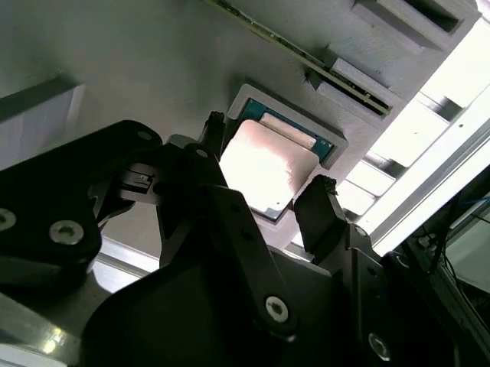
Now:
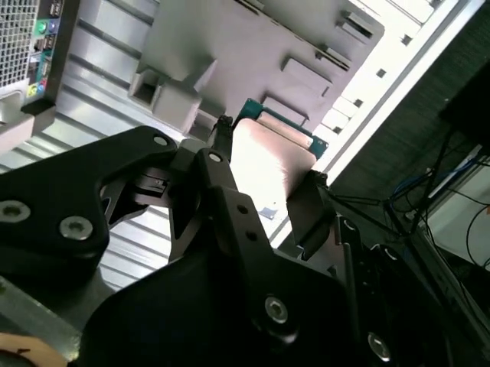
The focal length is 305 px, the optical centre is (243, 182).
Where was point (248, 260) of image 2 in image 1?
on the gripper
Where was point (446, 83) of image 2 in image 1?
hidden
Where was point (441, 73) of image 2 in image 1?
hidden
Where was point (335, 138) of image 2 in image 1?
hidden
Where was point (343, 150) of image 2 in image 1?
hidden
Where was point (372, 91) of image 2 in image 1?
[426, 148]
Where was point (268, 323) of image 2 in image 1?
on the gripper
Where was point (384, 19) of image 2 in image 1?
out of view
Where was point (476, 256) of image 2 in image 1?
out of view
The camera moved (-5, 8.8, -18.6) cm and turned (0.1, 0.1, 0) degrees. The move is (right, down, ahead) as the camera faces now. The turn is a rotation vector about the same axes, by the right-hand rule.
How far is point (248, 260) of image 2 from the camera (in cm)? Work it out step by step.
Match in image 1: it moves with the camera, so can't triangulate
Depth by eye ~ 7.0 cm
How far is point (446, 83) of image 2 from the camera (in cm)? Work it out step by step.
Match in image 1: hidden, so can't triangulate
Depth by eye ~ 112.7 cm
